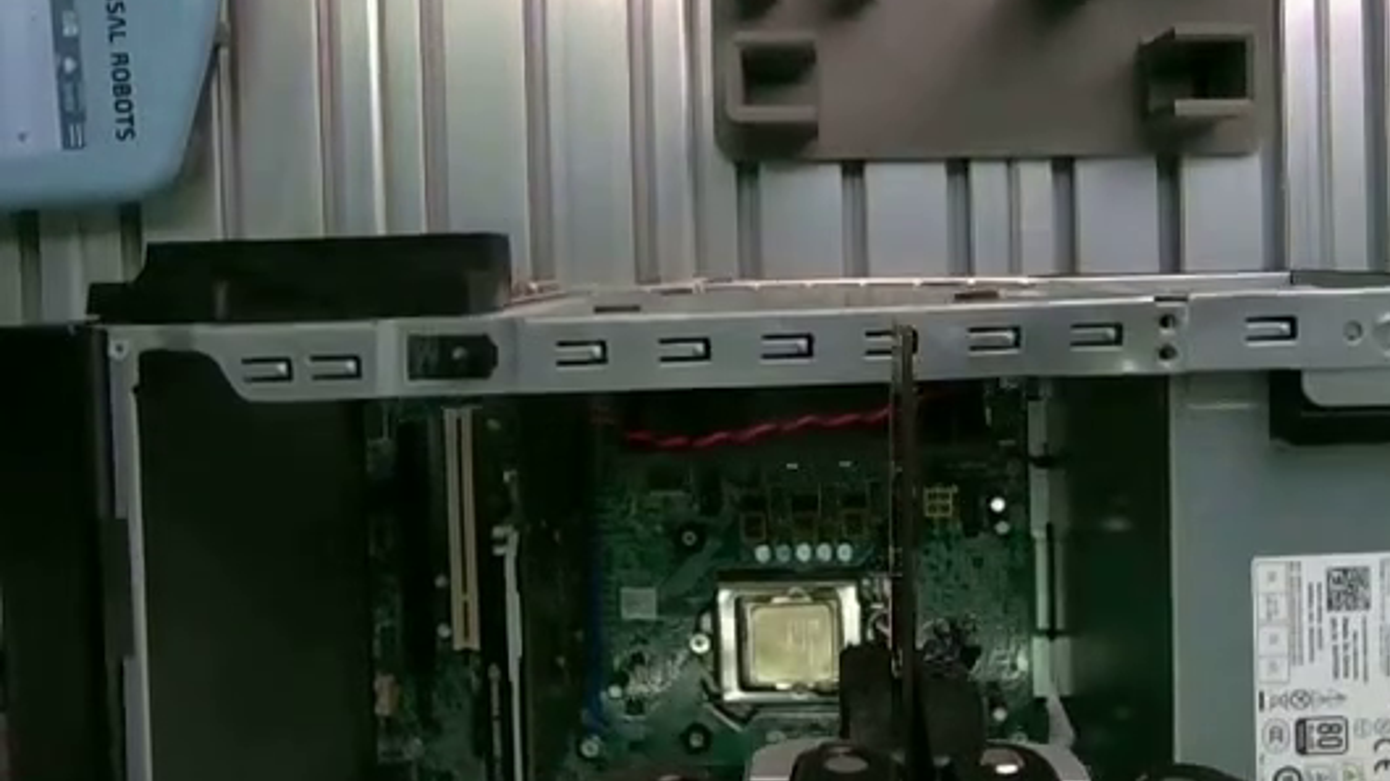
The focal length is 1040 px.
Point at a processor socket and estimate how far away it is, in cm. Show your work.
Location: (782, 630)
Edge pixels: (789, 580), (789, 703)
Apparent size = 703 - 580 = 123 px
Physical size ≈ 4.5 cm
Depth = focal length × physical size / apparent size = 1040 × 4.5 / 123 = 38.0 cm
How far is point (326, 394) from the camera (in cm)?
22.2
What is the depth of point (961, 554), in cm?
38.0
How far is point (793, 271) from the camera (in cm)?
39.1
